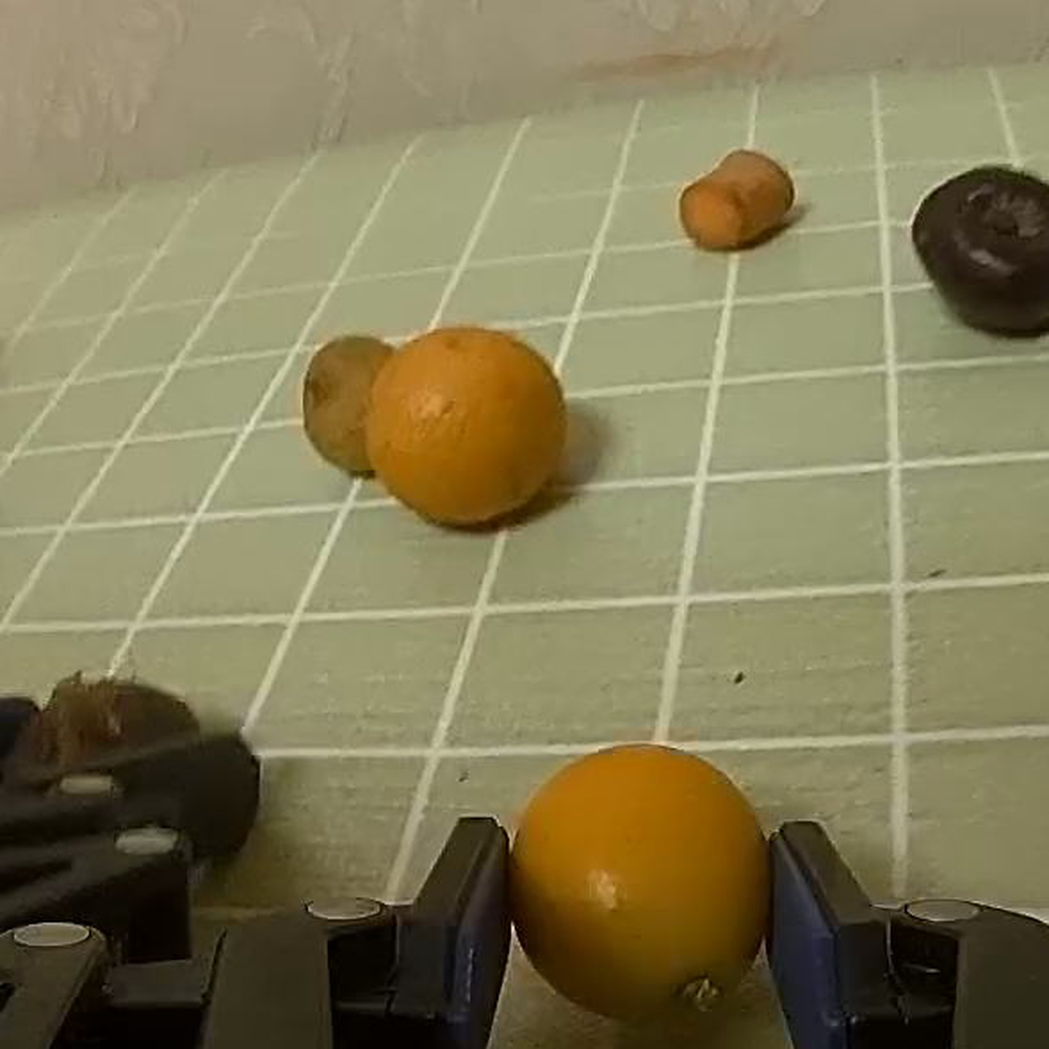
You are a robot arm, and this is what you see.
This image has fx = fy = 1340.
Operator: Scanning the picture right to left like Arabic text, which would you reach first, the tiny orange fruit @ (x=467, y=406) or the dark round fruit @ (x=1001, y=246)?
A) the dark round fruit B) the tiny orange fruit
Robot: A) the dark round fruit
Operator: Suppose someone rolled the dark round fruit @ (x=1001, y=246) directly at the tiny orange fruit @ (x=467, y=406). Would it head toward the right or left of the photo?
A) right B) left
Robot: B) left
